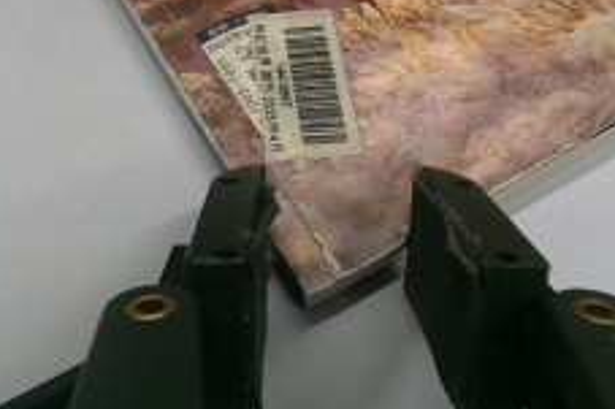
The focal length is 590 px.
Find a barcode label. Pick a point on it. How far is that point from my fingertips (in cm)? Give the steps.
Where the fingertips would meet: at (332, 221), depth: about 11.4 cm
Barcode label: at (296, 88), depth: about 12.7 cm
Forward = object depth - fingertip depth = 12.7 - 11.4 = 1.3 cm
Right of the fingertips: about -0.6 cm
Down from the fingertips: about -2.8 cm
Straight-line distance = sqrt(forward^2 + right^2 + down^2) = sqrt(1.3^2 + (-0.6)^2 + (-2.8)^2) = 3.1 cm
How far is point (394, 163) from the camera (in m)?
0.104
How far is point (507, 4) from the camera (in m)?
0.140
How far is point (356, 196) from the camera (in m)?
0.101
